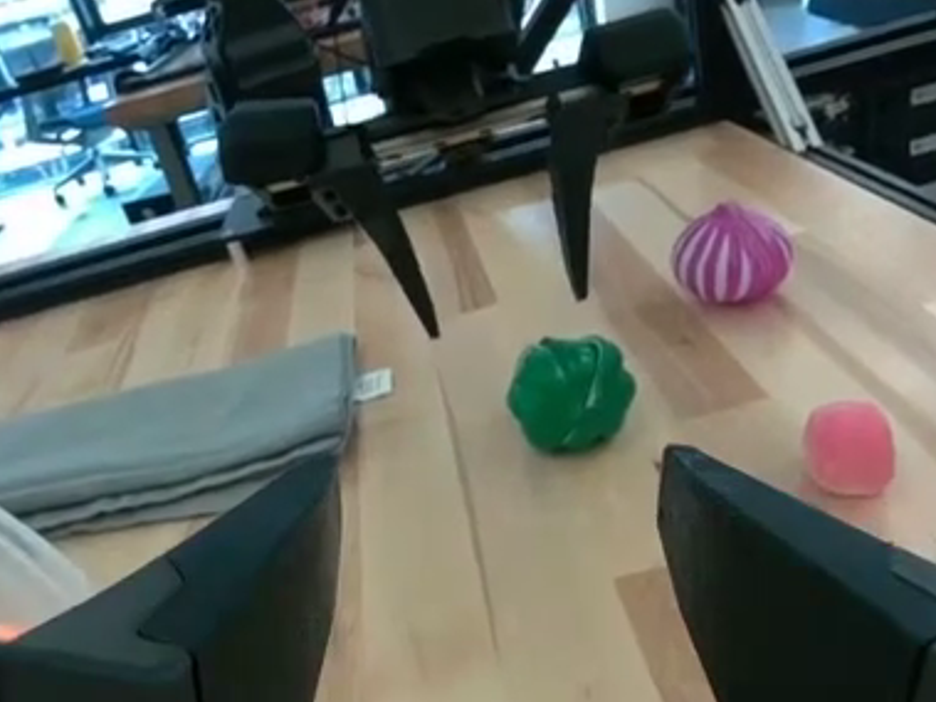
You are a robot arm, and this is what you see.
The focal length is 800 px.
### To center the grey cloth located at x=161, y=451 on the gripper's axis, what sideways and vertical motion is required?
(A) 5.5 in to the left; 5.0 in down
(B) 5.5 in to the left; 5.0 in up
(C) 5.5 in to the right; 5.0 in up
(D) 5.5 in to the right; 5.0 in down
A

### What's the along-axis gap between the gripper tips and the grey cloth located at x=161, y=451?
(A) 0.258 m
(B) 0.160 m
A

